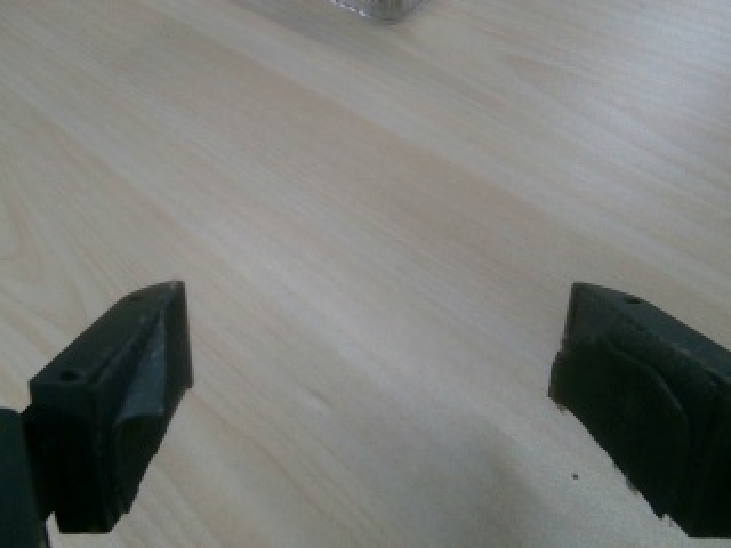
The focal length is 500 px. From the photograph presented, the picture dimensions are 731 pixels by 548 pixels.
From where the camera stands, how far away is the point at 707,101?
19.7 cm

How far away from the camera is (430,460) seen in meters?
0.132

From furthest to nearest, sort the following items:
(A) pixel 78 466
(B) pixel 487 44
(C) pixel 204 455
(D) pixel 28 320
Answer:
1. (B) pixel 487 44
2. (D) pixel 28 320
3. (C) pixel 204 455
4. (A) pixel 78 466

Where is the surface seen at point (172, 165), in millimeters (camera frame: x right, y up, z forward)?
(-75, 42, 188)

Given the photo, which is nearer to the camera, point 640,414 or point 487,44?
point 640,414

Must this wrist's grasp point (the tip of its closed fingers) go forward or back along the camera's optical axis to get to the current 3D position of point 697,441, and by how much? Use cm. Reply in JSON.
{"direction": "back", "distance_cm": 4.3}

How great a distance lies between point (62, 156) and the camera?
192 millimetres

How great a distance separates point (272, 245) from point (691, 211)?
0.456ft

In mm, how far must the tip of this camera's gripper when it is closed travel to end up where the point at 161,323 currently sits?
48

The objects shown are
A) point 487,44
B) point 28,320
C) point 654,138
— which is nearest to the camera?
point 28,320

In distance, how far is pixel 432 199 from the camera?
0.176 m

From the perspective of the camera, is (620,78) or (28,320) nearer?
(28,320)

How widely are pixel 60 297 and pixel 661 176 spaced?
20.9 cm

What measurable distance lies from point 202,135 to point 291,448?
12.9cm

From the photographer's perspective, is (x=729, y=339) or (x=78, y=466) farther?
(x=729, y=339)

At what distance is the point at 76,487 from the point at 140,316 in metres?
0.026

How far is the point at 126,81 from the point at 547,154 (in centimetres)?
18.1

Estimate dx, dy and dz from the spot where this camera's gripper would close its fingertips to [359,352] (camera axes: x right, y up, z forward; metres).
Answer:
(-0.002, -0.017, 0.034)

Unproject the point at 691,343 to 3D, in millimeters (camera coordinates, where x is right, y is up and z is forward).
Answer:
(47, -10, 75)

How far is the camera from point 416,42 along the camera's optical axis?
222 millimetres

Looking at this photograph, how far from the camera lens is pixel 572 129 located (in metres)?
0.192

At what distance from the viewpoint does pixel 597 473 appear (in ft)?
0.425

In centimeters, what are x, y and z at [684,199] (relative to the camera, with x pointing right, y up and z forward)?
(10.6, 2.5, 17.4)

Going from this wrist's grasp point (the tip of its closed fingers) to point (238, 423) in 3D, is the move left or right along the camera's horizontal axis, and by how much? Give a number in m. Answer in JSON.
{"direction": "left", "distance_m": 0.036}

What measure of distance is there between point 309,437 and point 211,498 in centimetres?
3.0

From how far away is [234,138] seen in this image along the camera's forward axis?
0.195 meters

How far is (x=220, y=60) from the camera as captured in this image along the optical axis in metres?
0.221
